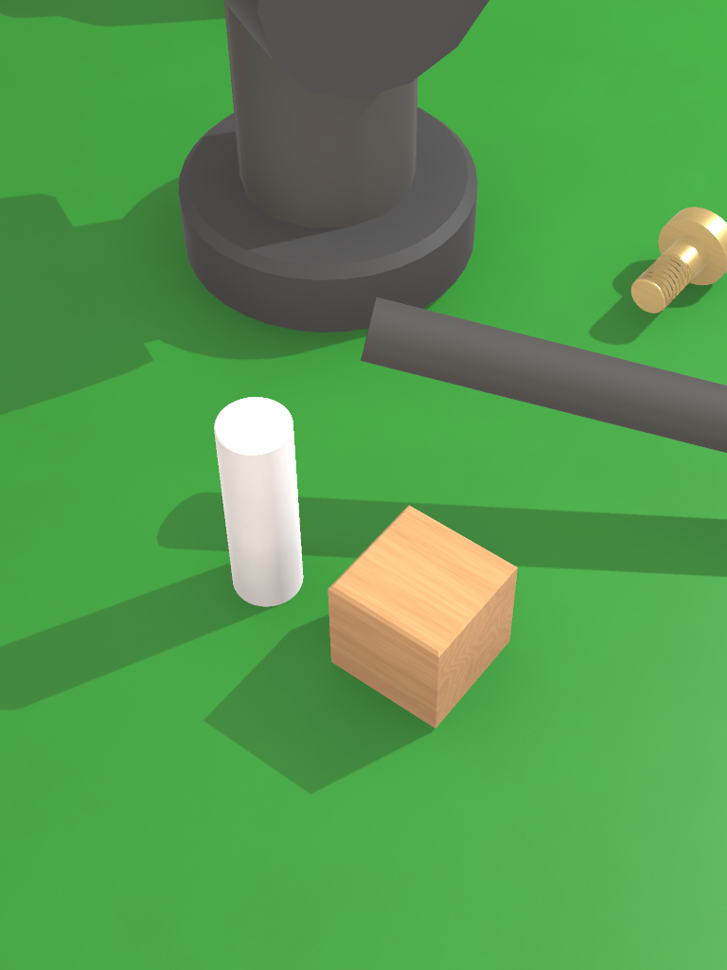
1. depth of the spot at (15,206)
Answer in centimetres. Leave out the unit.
66.2
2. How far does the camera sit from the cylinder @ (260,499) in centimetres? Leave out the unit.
48.1
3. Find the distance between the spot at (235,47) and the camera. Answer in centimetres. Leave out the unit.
55.8
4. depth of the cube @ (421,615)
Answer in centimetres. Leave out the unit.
47.0
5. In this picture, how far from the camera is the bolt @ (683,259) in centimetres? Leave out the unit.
60.3
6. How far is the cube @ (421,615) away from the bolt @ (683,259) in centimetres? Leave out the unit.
21.3
